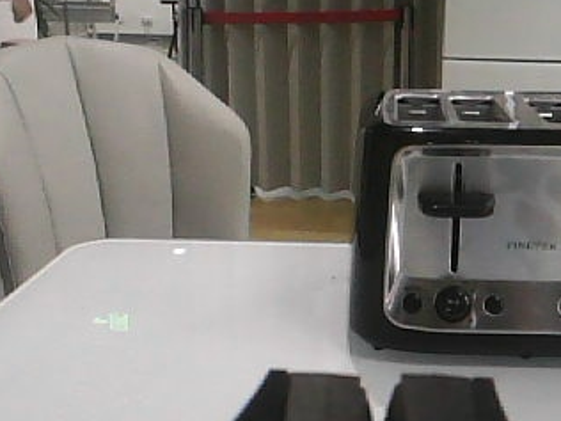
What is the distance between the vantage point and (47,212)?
5.094 ft

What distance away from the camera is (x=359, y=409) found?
0.346 feet

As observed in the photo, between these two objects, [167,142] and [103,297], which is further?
[167,142]

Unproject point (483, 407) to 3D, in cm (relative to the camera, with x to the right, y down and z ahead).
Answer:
(2.4, 2.4, 10.3)

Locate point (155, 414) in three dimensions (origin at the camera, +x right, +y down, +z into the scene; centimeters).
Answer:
(-8.1, 13.4, 57.9)

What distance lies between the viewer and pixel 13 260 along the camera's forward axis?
148.1cm

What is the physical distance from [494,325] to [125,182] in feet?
3.75

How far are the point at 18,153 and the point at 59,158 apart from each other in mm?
92

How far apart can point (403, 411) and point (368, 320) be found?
1.796 ft

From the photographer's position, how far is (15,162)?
4.919ft

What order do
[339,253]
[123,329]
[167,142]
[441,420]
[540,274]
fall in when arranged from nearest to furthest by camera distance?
[441,420], [540,274], [123,329], [339,253], [167,142]

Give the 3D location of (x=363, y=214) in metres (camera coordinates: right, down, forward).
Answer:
(0.060, 0.002, 0.628)

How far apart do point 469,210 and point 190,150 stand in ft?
3.65

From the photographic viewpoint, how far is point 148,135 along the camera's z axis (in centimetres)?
166.7

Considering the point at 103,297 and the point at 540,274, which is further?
the point at 103,297

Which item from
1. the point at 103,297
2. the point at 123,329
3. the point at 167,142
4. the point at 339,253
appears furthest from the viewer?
the point at 167,142

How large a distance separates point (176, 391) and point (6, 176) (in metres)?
0.95

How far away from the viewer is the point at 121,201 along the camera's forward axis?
5.473 ft

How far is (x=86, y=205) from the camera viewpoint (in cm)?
162.9

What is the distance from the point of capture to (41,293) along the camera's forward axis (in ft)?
2.67

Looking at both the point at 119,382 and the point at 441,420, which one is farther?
the point at 119,382

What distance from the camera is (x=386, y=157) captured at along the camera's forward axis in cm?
61.2

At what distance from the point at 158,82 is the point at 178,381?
1122 mm
